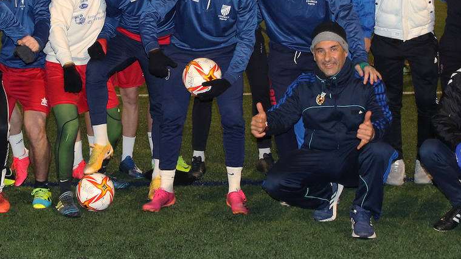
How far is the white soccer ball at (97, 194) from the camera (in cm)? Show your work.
Endpoints: (75, 192), (114, 191)
Physical span ≈ 27.1 cm
Apparent span = √((114 - 75)² + (192 - 191)²) = 39 px
Focal length ≈ 740 px
Depth = focal length · physical span / apparent span = 740 · 27.1 / 39 = 514.2 cm
